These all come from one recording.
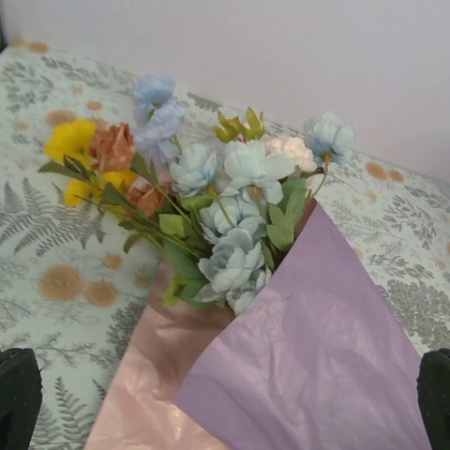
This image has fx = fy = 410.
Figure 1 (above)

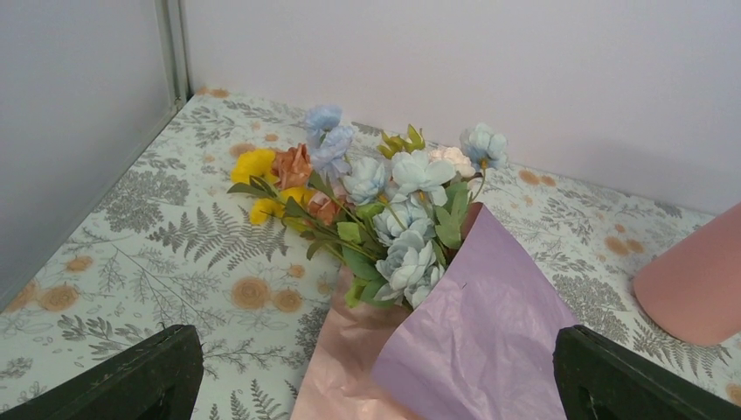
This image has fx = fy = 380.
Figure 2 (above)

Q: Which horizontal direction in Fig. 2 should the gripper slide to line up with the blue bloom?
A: Right.
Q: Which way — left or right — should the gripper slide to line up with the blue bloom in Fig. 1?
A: Right.
